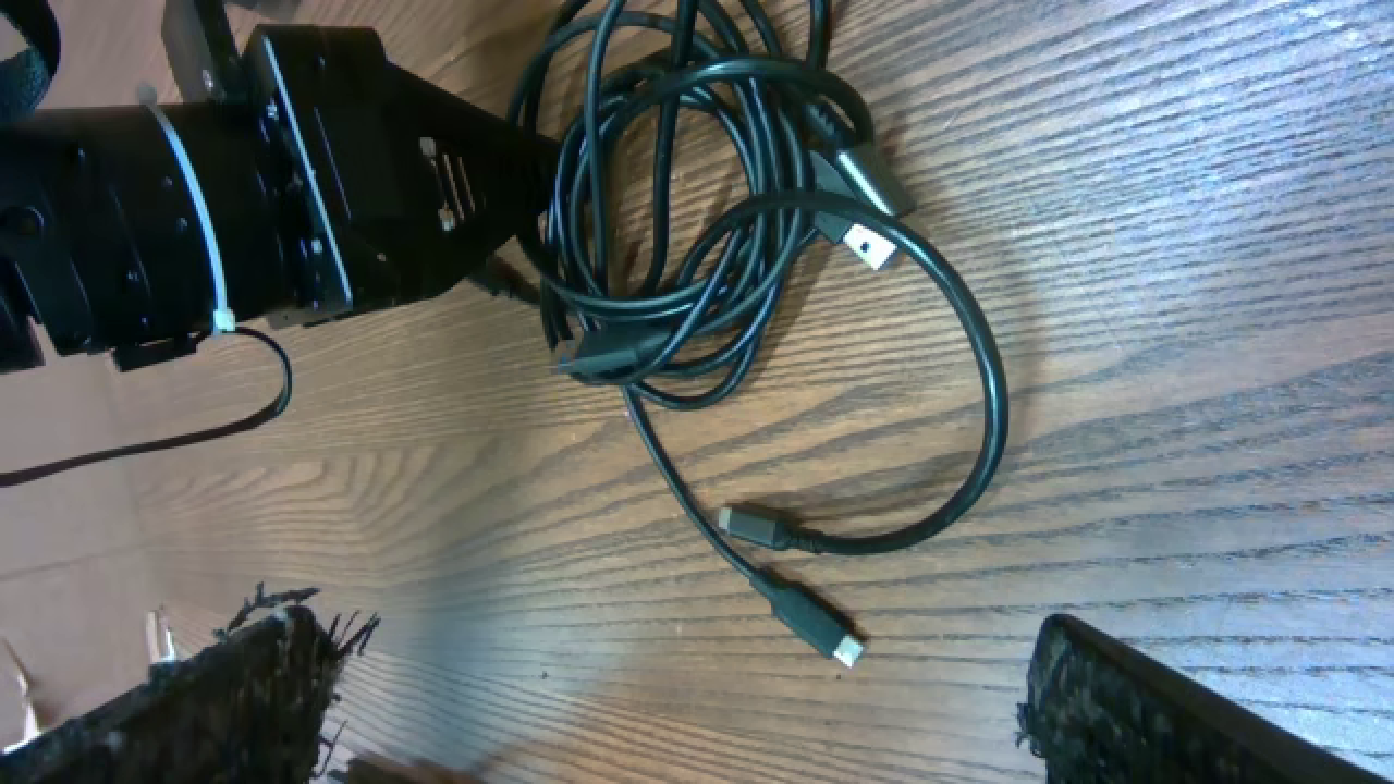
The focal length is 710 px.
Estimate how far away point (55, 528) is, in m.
0.69
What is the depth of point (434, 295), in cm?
20.4
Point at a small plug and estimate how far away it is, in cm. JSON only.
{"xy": [806, 613], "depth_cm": 22.1}
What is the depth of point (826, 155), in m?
0.19
